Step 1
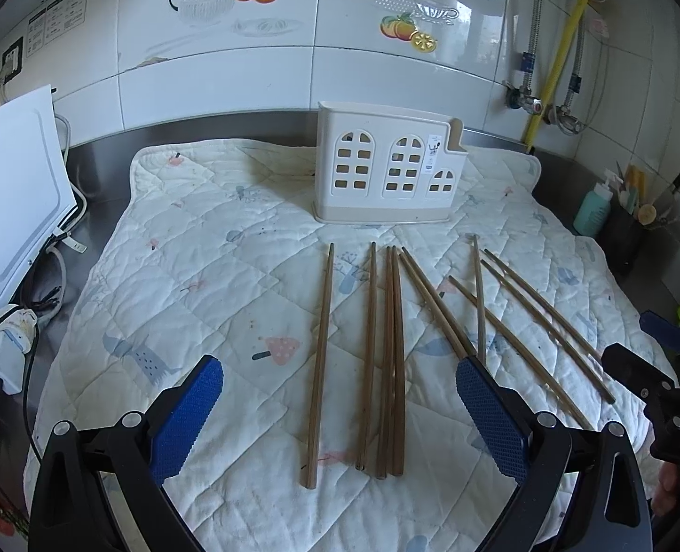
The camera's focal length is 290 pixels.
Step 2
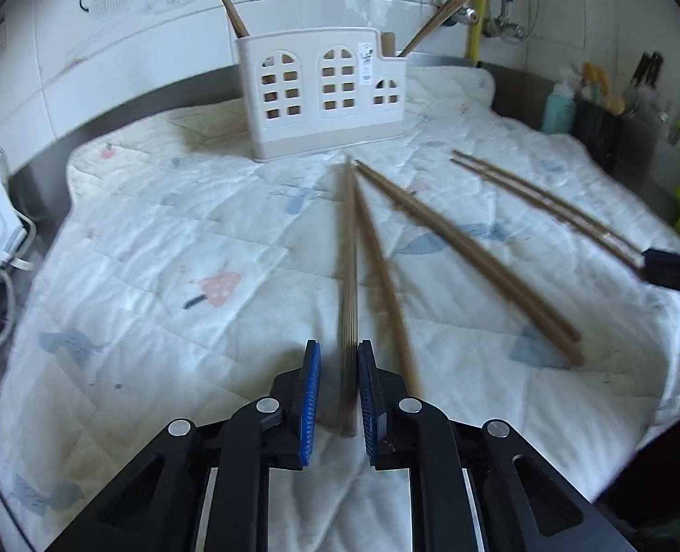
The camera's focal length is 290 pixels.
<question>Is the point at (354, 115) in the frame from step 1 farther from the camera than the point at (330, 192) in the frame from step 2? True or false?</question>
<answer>True.</answer>
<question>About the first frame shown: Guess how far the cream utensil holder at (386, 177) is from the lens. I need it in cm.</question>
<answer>32.6</answer>
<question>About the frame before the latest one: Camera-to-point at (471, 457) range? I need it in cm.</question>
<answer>15.9</answer>
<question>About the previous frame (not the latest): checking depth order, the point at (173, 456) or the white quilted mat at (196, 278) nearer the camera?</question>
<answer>point at (173, 456)</answer>
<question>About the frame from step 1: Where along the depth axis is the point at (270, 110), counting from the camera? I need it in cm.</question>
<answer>38.7</answer>
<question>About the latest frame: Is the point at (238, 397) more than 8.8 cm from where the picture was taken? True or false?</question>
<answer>True.</answer>
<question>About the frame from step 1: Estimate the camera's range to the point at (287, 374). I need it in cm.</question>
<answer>20.2</answer>
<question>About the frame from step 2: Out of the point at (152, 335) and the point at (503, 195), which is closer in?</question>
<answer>point at (152, 335)</answer>
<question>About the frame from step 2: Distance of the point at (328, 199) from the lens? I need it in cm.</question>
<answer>22.3</answer>
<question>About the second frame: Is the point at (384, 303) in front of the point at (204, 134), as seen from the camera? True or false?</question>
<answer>True.</answer>
